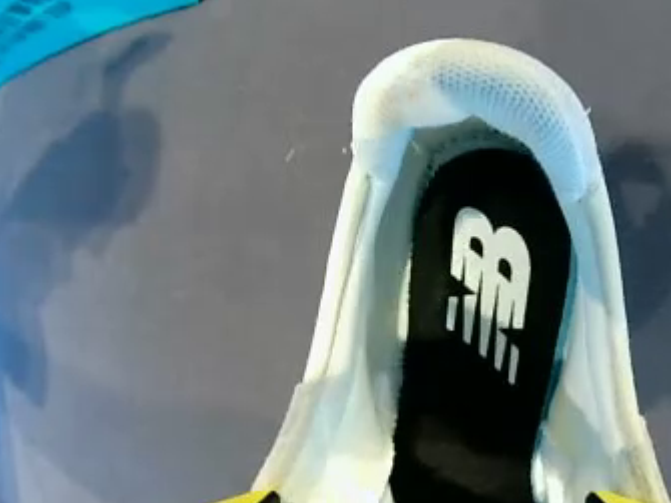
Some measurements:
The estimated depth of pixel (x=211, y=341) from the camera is 224 millimetres.
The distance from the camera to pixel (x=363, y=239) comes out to 111 millimetres.
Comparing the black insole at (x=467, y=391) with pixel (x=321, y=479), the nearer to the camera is pixel (x=321, y=479).
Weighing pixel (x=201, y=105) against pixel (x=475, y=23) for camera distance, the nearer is pixel (x=475, y=23).
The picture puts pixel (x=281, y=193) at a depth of 205 millimetres.
